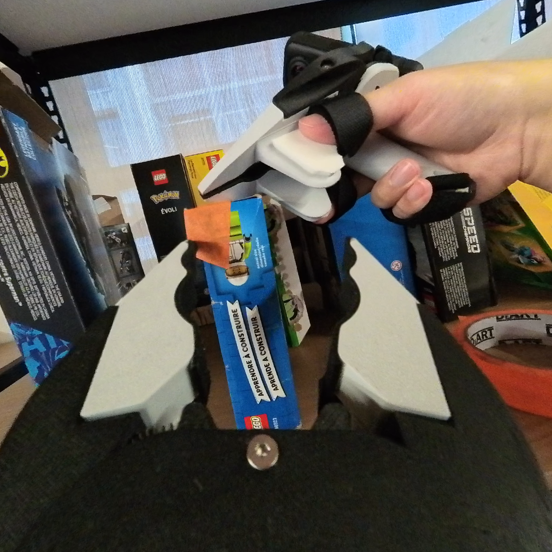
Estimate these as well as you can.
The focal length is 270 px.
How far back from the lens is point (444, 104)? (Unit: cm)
Approximately 13.3 cm.
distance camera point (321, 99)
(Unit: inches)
Approximately 5.8 in.
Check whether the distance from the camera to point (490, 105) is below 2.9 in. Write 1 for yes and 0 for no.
0
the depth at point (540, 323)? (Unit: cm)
Approximately 21.3 cm.
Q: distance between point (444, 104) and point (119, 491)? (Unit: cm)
Approximately 18.7 cm.
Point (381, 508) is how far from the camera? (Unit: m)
Approximately 0.046 m.
